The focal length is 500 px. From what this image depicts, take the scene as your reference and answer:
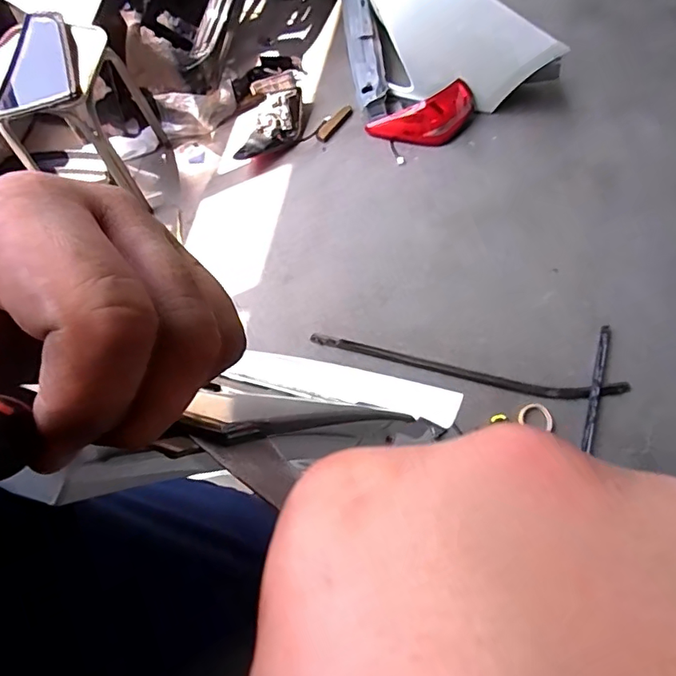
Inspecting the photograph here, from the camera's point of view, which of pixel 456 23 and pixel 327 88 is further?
pixel 327 88

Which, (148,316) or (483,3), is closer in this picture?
(148,316)

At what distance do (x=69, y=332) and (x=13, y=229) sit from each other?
29 mm

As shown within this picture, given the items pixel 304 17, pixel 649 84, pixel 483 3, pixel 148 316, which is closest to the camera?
pixel 148 316

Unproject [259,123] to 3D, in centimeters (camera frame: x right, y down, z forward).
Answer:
(-27.8, -75.8, 176.1)

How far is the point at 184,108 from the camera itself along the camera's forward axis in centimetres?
177.3

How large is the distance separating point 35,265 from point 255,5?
2412mm

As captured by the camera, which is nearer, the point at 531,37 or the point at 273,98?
the point at 531,37

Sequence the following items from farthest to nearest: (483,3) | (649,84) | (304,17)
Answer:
(304,17), (649,84), (483,3)

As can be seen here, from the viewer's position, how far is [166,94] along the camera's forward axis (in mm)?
1740

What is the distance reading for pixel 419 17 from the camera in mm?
1649

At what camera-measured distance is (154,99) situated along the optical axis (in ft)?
5.690

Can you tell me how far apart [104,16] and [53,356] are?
187.3 centimetres

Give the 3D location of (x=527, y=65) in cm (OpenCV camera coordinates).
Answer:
(60.6, -86.9, 159.2)

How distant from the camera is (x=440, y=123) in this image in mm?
1743

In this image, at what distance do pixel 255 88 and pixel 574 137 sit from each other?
119.1cm

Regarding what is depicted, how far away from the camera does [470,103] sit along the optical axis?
175.9 cm

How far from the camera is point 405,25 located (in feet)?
5.560

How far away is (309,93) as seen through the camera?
6.140 ft

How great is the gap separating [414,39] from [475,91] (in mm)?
271

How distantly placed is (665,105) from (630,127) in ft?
0.372

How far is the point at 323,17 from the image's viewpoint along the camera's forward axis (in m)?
2.083

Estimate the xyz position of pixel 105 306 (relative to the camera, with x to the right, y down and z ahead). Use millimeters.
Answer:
(-50, -7, 107)
